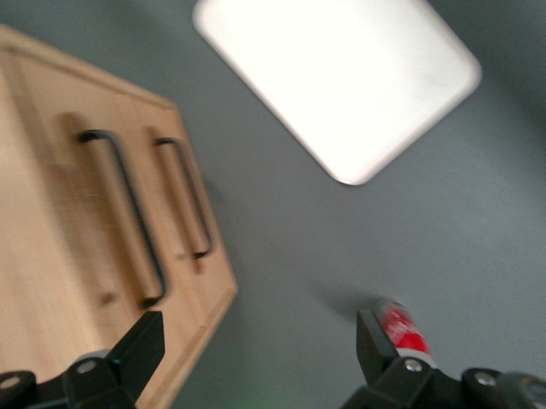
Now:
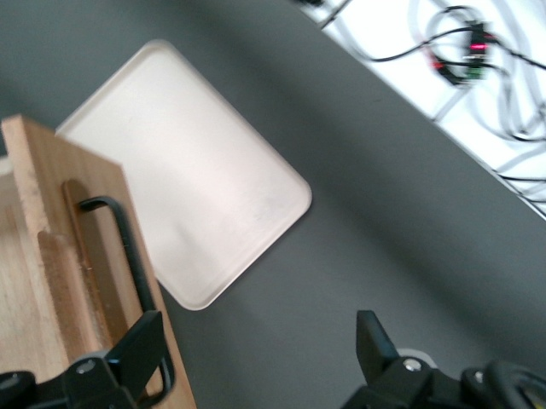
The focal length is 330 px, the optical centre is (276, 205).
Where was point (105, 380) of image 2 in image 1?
on the gripper
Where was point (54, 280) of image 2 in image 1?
moved
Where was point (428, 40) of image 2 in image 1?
out of view
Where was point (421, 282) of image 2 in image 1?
out of view
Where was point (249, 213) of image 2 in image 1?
[406, 91]
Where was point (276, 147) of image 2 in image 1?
[442, 20]
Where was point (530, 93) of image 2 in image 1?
out of view
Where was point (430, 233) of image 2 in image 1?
out of view
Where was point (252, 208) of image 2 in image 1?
[410, 86]
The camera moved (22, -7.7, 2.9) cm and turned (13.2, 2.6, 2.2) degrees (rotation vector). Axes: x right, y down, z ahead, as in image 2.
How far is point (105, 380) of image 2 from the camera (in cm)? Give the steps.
In image 1: it moves with the camera, so can't triangulate
Depth by eye: about 9.1 cm
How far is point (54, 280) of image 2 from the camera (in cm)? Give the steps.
In image 1: it moved, so can't triangulate
Depth by eye: about 18.5 cm
